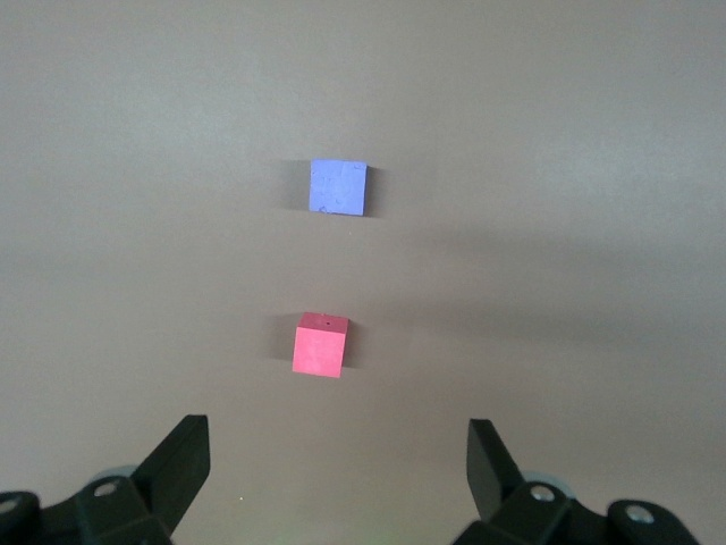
(1) I'm wondering how far the surface at x=276, y=284 is from the surface at x=74, y=144. Roughly is fine.
Solution: 0.30 metres
(2) Tell me the distance from the camera to the surface at x=398, y=480. Roughly is fine.
Solution: 0.65 metres
(3) How far is the surface at x=477, y=26 away from the surface at x=385, y=248? Roughly is fine.
Solution: 0.28 metres
(4) Say the depth of the surface at x=698, y=59. Roughly is fine.
Solution: 0.52 metres
(5) what depth is the surface at x=74, y=144 at
Roughly is fine.
Solution: 0.54 metres
(6) Depth reading at the surface at x=300, y=453? Roughly is fine.
Solution: 0.64 metres
(7) I want to know how far the surface at x=385, y=248 is from the camera. Roughly is fine.
Solution: 0.57 metres
(8) What distance is the surface at x=477, y=26 from the camera at? Roughly is fine.
Solution: 0.51 metres
